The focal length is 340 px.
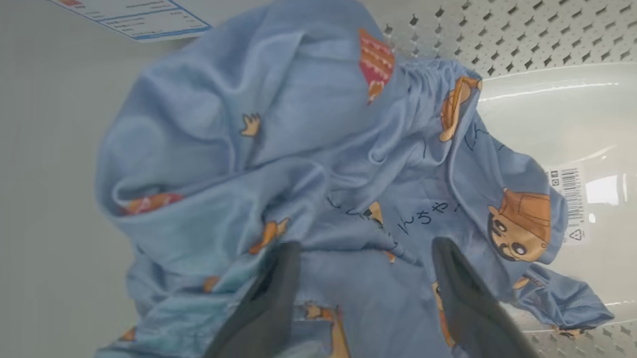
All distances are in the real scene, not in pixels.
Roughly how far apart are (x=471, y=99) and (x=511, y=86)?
0.062 metres

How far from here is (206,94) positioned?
94 mm

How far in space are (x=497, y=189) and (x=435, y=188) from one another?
3.5cm

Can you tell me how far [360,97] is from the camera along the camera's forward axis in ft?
0.362

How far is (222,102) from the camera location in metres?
0.095

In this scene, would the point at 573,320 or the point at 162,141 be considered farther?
the point at 573,320

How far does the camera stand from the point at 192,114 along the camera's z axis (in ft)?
0.307

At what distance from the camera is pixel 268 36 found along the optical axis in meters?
0.096

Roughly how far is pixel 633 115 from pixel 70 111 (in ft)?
1.435

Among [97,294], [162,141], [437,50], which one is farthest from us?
[97,294]

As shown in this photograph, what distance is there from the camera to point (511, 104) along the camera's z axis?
0.222 metres

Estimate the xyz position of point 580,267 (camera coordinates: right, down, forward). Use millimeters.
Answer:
(183, 61, 214)

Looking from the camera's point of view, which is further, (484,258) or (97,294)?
(97,294)

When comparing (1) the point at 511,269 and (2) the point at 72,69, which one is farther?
(2) the point at 72,69

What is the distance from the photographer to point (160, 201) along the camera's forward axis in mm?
91

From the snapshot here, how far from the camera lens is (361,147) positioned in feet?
0.425

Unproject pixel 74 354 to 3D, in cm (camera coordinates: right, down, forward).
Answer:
(-22.4, 16.1, 32.0)

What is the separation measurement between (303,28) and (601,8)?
15.1 cm

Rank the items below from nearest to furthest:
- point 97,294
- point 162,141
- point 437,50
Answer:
point 162,141 < point 437,50 < point 97,294

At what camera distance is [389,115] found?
13.1 cm

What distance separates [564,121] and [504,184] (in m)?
0.076

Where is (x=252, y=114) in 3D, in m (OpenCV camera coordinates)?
(-0.018, -0.018, 0.099)
